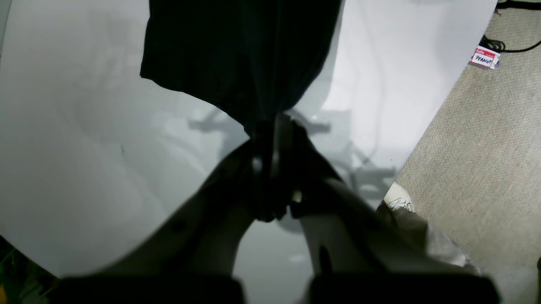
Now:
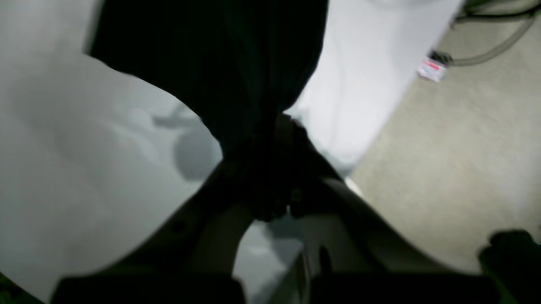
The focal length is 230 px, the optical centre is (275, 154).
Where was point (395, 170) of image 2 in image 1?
[449, 172]
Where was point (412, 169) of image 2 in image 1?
[470, 170]
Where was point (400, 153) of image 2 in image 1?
[454, 152]
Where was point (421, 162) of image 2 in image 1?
[480, 161]
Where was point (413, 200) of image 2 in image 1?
[473, 205]
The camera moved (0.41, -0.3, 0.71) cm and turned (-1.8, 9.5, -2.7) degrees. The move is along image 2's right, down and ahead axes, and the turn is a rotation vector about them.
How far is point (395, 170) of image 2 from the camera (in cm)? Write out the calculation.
In image 1: (449, 172)
Lens distortion: small
Without the rotation = (449, 172) rotated by (1.8, -9.5, 2.7) degrees = (394, 170)
Parallax in x = 394 - 395 = -1 px, too small to triangulate
Depth ≈ 116.9 cm
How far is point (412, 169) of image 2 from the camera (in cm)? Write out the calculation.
In image 1: (470, 170)
Lens distortion: small
Without the rotation = (470, 170) rotated by (1.8, -9.5, 2.7) degrees = (411, 169)
Parallax in x = 411 - 412 = -1 px, too small to triangulate
Depth ≈ 116.0 cm
